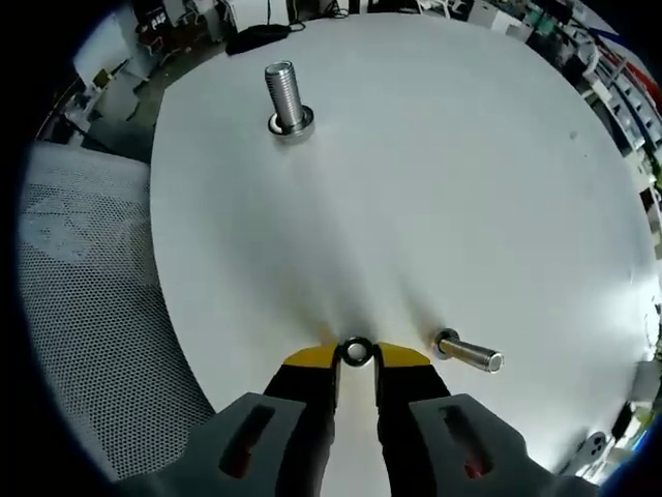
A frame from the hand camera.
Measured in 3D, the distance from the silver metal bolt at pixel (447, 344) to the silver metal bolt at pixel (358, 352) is 0.052 m.
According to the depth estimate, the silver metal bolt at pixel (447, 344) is 0.107 m from the camera.
